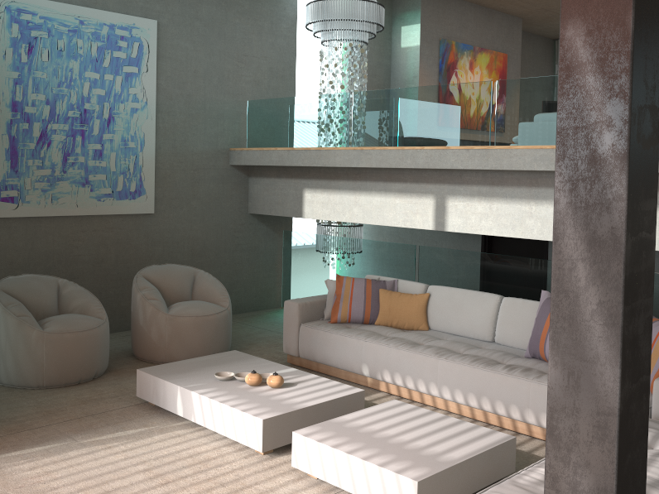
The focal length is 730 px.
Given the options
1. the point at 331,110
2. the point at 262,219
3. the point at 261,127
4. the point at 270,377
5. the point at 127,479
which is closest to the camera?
the point at 127,479

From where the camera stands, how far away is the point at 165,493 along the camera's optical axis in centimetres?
398

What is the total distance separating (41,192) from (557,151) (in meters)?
6.53

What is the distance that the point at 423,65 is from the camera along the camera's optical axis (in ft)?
33.0

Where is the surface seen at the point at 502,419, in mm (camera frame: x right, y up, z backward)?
(1178, -1165, -5060)

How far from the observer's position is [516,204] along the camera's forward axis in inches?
244

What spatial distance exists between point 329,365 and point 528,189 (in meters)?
2.22

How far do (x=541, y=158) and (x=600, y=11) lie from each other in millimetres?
4720

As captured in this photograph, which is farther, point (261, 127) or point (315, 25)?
point (315, 25)

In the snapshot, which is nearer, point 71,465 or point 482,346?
point 71,465

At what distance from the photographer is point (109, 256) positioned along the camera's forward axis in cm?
754

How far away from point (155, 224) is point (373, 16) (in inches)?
143

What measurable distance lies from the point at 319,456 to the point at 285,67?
5.94 meters

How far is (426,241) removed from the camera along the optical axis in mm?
8983

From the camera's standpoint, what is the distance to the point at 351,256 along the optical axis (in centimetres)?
830

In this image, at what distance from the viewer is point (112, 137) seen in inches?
291

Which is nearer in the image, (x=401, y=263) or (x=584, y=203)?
(x=584, y=203)

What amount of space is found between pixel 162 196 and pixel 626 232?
7161 mm

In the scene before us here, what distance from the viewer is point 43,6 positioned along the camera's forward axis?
675 cm

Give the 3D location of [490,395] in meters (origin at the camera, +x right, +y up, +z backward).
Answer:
(1.10, -1.01, -5.07)

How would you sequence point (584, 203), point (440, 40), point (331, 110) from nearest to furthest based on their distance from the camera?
point (584, 203) < point (331, 110) < point (440, 40)

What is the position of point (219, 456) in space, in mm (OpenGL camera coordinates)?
(-660, -1255, -4501)

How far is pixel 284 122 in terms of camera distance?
809 centimetres
